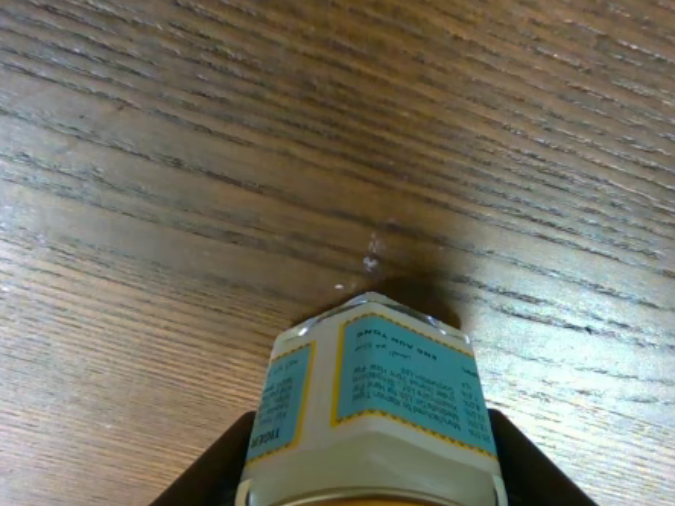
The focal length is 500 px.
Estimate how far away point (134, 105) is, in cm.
7.9
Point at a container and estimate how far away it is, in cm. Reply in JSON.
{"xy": [373, 452], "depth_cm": 6.6}
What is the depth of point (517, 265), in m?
0.093
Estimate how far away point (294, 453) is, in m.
0.070
